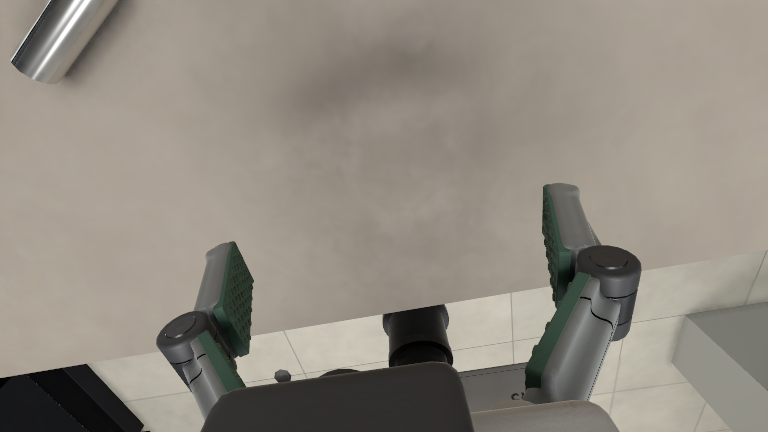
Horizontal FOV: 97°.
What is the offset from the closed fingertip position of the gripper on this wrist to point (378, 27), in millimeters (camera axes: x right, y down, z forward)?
(-6, -150, 97)

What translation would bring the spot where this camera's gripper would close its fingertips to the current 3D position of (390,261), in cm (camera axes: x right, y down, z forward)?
(0.5, 3.9, 19.9)

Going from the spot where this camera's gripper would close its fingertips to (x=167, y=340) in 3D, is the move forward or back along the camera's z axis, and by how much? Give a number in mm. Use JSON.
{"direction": "back", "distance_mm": 53}

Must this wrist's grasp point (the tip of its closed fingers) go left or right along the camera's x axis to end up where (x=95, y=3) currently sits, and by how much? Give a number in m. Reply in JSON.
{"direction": "left", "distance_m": 0.193}

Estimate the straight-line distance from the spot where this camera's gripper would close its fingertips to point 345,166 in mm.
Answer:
162

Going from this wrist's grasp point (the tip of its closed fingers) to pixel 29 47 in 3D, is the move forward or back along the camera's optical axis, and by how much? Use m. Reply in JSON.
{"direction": "forward", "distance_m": 0.075}

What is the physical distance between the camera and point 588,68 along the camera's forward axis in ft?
0.887

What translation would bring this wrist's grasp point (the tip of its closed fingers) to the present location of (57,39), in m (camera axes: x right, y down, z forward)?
(-0.225, -0.130, 0.074)

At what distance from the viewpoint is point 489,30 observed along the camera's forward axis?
257 millimetres

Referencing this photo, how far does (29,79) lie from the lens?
0.880 feet

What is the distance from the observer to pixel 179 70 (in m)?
0.267

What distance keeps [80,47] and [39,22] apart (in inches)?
0.89

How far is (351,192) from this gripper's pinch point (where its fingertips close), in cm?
16.7

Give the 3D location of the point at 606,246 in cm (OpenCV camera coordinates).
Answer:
(6.7, 0.9, 10.2)

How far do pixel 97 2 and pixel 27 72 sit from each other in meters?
0.076

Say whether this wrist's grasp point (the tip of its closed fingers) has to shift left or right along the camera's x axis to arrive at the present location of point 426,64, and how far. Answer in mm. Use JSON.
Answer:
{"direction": "right", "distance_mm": 32}

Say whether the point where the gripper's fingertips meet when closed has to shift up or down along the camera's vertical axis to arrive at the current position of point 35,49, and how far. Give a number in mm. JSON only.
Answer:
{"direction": "up", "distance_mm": 123}

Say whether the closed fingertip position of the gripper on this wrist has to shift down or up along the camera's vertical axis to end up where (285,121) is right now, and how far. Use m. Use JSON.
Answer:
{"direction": "up", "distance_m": 0.089}

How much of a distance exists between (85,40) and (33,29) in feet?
0.088

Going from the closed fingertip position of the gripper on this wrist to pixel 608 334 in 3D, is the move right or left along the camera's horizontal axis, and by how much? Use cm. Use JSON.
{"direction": "right", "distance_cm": 5.6}
